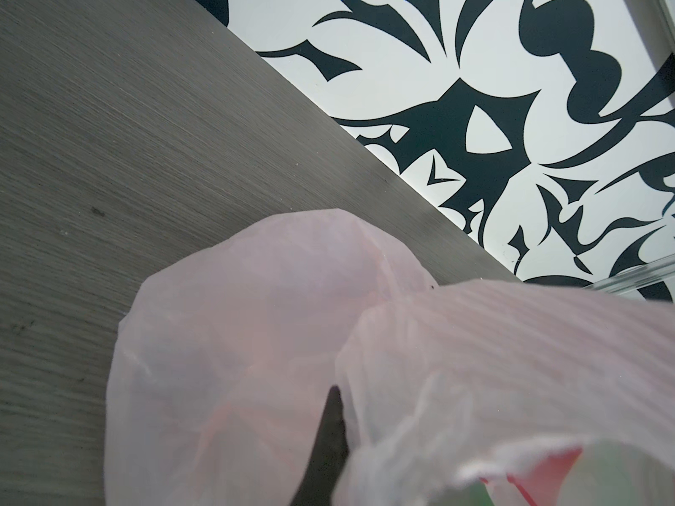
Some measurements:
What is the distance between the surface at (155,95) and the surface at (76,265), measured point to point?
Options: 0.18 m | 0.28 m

0.18 m

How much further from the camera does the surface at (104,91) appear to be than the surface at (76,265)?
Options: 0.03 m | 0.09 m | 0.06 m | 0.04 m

0.06 m

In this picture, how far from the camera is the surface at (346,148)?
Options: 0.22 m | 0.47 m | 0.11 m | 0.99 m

0.47 m

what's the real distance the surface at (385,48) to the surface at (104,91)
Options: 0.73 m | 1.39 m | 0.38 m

0.38 m

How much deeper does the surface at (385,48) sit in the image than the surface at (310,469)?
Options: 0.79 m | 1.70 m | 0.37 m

0.37 m

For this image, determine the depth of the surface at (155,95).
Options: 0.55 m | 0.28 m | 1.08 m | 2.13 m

0.28 m

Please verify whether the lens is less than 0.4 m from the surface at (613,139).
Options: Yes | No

No

